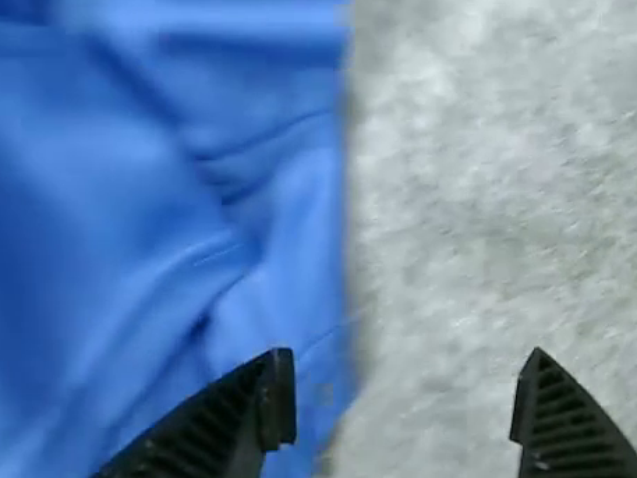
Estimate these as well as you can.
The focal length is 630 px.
Of the spot at [480, 367] and the spot at [155, 25], the one sitting further away is the spot at [480, 367].
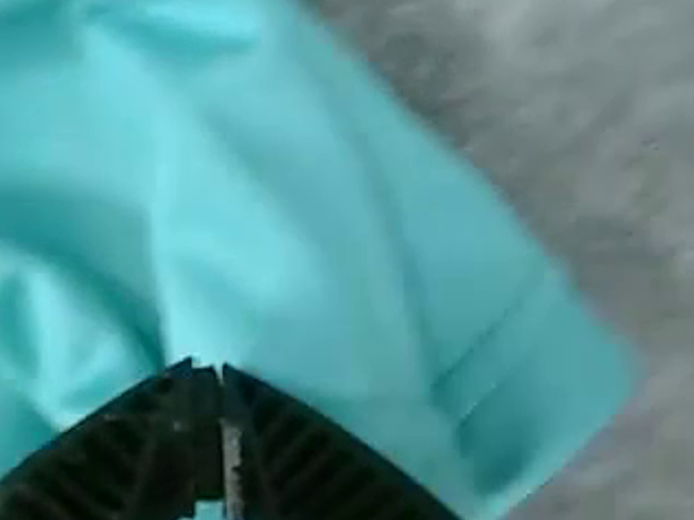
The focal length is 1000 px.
Of the spot at [106, 505] and the spot at [452, 53], the one sitting further away is the spot at [452, 53].
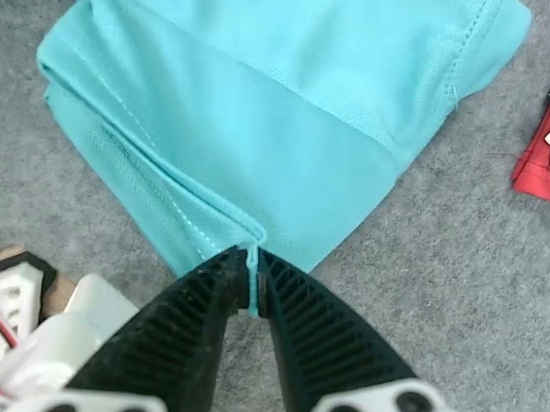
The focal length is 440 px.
Of the turquoise shirt at [268, 121] and the spot at [77, 297], the one sitting further away is the turquoise shirt at [268, 121].
